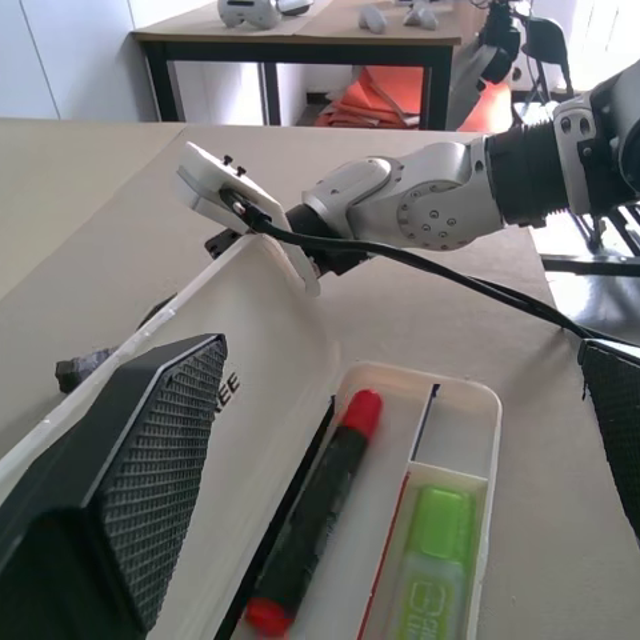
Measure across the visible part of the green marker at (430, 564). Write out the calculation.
Real size ≈ 2.5 cm
Edge pixels: (402, 561), (468, 569)
Size in pixels = √((468 − 402)² + (569 − 561)²) = 66 px
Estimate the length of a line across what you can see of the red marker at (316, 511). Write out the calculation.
Real size ≈ 1.9 cm
Edge pixels: (297, 503), (336, 520)
Size in pixels = √((336 − 297)² + (520 − 503)²) = 43 px
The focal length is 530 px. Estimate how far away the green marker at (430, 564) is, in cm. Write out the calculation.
Depth = focal length × real size / size in pixels = 530 × 2.5 / 66 = 20.1 cm
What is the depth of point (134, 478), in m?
0.065
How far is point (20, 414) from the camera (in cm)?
29.1
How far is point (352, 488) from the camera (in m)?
0.243
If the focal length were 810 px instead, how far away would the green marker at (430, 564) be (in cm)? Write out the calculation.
Depth = focal length × real size / size in pixels = 810 × 2.5 / 66 = 30.7 cm
